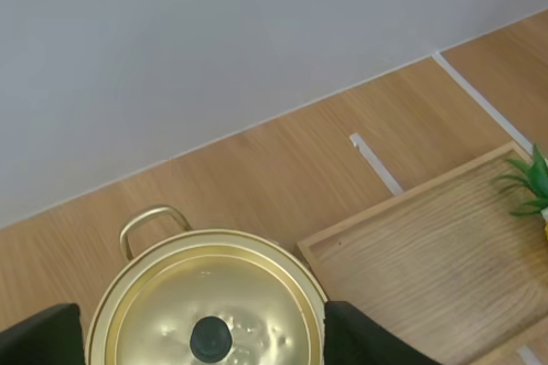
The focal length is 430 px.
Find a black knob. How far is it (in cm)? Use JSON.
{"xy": [210, 336], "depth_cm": 26.6}
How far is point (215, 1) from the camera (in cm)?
30.7
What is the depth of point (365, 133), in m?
0.470
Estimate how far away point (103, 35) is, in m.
0.286
